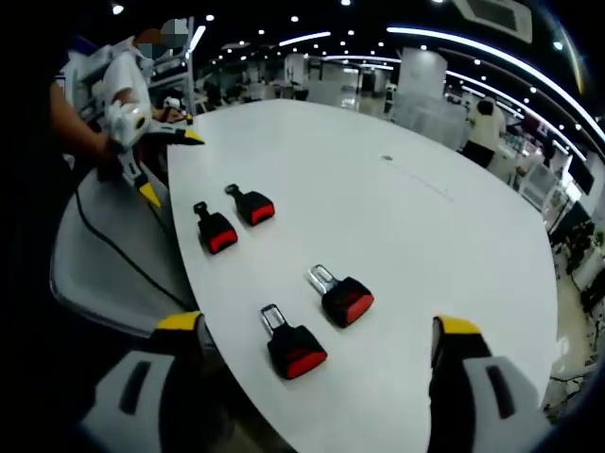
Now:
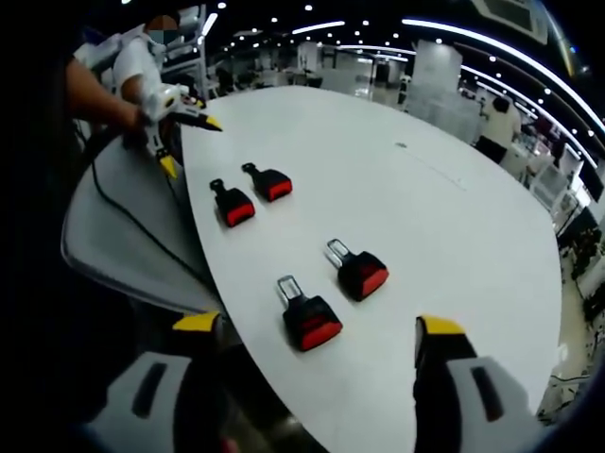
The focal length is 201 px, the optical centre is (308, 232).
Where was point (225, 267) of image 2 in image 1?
[210, 296]
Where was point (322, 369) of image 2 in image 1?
[310, 395]
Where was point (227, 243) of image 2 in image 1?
[211, 270]
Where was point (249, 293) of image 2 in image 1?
[234, 323]
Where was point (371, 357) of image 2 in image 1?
[359, 381]
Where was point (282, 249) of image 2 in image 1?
[265, 276]
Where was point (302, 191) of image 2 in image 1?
[284, 213]
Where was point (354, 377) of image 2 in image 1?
[341, 401]
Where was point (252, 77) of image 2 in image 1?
[241, 91]
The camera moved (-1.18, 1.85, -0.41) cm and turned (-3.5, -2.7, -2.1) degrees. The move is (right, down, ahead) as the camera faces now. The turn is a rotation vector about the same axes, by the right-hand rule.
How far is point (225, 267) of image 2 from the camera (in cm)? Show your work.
Same point in image 1: (210, 296)
Lens distortion: too large to triangulate
Estimated depth ~ 25.1 cm
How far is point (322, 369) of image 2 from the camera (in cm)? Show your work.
Same point in image 1: (310, 395)
Lens distortion: too large to triangulate
Estimated depth ~ 17.2 cm
